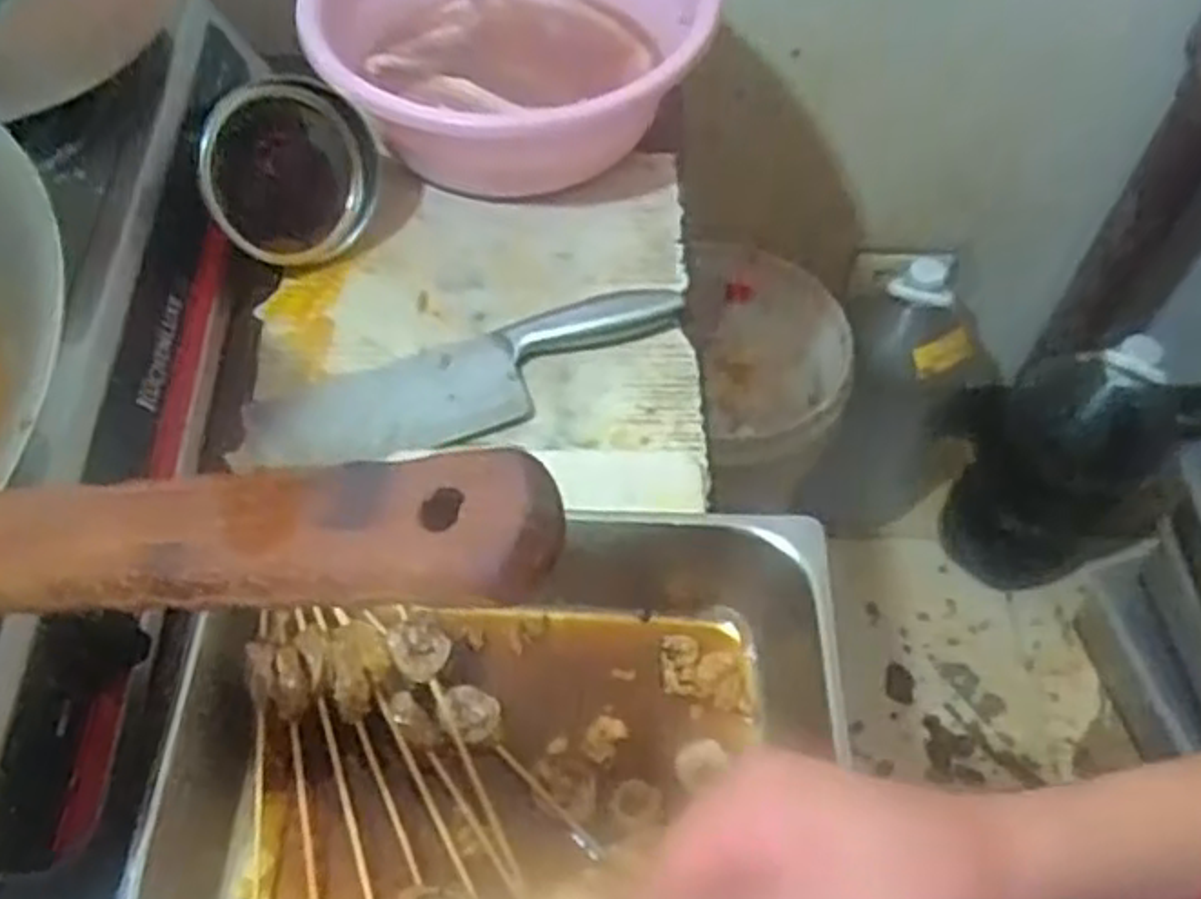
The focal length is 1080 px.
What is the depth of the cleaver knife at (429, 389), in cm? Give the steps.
Edge pixels: (228, 459), (680, 322)
Physical span parallel to the image plane ≈ 30.7 cm
Span in the image = √((680 − 228)² + (459 − 322)²) = 472 px
Distance from the camera = focal length × physical span / span in the image = 1080 × 30.7 / 472 = 70.2 cm
